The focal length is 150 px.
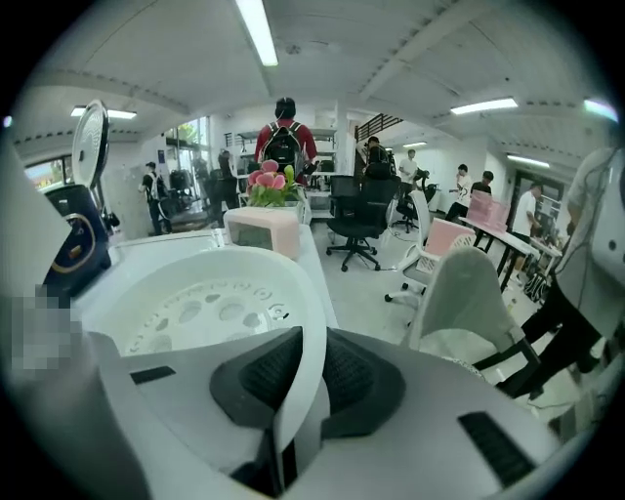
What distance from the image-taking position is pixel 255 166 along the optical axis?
248.1cm

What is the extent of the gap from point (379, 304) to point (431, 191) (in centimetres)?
257.0

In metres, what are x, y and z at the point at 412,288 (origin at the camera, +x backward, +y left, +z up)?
(-1.333, -1.032, -0.348)

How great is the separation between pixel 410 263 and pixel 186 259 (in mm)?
1000

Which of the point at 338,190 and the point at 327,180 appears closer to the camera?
the point at 338,190

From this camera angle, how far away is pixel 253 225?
0.647ft

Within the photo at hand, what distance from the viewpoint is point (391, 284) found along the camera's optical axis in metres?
1.458

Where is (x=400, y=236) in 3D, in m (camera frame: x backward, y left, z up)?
(-2.435, -1.603, 0.331)

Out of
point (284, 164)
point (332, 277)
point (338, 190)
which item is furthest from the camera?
point (338, 190)

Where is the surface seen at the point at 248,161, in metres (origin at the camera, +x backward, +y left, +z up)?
(-2.561, 1.308, 1.903)

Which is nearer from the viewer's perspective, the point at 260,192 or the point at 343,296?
the point at 260,192

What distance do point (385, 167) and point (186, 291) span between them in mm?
1759

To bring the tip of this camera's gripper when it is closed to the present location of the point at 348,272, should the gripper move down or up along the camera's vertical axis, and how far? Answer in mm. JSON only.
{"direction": "down", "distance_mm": 152}

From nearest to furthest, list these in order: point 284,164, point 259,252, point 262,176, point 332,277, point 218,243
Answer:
point 259,252 < point 262,176 < point 218,243 < point 284,164 < point 332,277

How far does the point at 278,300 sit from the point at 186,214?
4.969 metres

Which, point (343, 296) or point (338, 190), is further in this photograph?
point (338, 190)

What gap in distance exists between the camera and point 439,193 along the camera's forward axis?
3.261 m

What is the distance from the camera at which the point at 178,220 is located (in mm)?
3079

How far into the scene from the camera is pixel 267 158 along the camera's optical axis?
1064 mm

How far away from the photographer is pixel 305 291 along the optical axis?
0.393 feet

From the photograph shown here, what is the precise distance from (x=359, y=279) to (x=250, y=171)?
8.980 ft

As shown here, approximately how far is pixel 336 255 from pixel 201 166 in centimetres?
465.8

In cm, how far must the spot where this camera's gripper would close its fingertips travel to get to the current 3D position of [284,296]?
4.0

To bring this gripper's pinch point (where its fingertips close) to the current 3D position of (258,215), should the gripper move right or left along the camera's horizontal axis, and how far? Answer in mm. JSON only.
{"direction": "left", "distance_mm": 70}

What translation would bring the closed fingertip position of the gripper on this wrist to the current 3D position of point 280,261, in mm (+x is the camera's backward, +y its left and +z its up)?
(-38, 25, 47)

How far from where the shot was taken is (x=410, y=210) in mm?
2627

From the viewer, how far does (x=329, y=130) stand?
2303 mm
